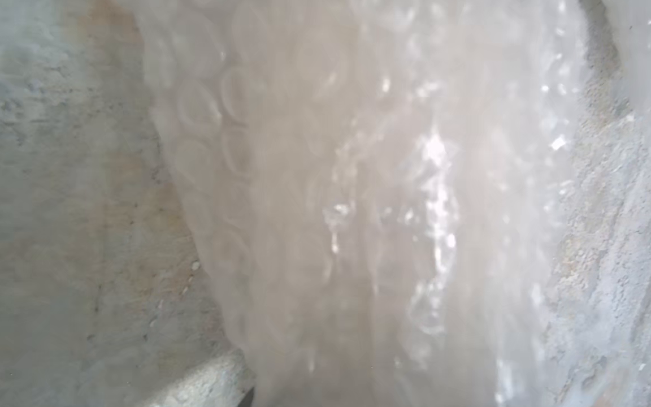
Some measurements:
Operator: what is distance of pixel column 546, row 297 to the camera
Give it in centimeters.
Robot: 16.4 cm.
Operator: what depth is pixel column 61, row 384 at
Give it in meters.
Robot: 0.108 m.
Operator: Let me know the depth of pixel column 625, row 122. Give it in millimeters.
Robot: 162 mm.
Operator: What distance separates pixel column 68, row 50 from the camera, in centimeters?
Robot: 9.3 cm.
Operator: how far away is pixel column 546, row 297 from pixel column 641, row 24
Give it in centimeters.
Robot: 11.7 cm.
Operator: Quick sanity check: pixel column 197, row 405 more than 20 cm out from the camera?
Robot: No.
